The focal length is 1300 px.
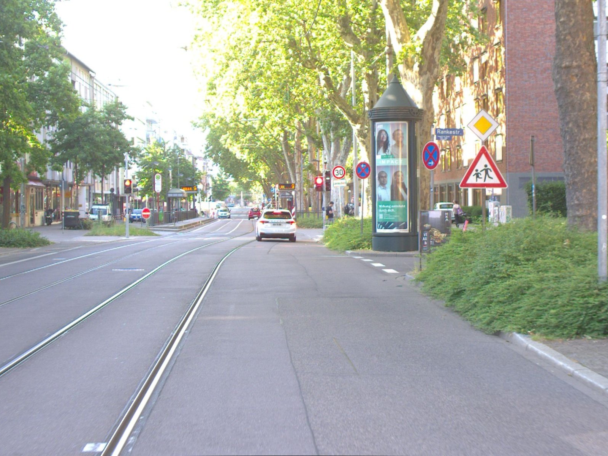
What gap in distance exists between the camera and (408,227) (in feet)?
131

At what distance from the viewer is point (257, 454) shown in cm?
802

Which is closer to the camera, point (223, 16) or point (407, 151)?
point (407, 151)

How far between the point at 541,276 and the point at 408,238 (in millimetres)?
24010

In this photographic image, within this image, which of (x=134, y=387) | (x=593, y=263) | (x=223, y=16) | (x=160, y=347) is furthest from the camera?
(x=223, y=16)

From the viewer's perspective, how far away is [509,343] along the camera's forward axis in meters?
15.2

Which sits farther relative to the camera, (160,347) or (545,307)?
(545,307)

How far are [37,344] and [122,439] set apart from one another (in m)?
6.18

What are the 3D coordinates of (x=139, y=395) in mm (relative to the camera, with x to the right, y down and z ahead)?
(-1315, 1335, 10410)

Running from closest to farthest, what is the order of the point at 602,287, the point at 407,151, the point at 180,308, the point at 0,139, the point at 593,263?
the point at 602,287 < the point at 593,263 < the point at 180,308 < the point at 407,151 < the point at 0,139

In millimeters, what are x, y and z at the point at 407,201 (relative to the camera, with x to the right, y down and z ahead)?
(3177, -793, 39860)

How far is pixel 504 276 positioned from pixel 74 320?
5692 mm

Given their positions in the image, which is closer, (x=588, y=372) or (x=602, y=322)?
(x=588, y=372)

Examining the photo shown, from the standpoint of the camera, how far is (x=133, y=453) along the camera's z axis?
26.1 feet

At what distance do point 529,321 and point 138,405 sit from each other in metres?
6.60

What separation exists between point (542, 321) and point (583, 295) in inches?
22.2

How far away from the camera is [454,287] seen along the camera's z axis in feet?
65.7

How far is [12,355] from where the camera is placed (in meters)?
13.2

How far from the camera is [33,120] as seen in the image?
2234 inches

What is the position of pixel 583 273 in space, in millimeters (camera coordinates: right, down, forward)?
(3392, 548, 15830)

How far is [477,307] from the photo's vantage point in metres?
17.7

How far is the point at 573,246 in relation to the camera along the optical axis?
17.1 meters

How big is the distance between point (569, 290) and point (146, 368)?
218 inches
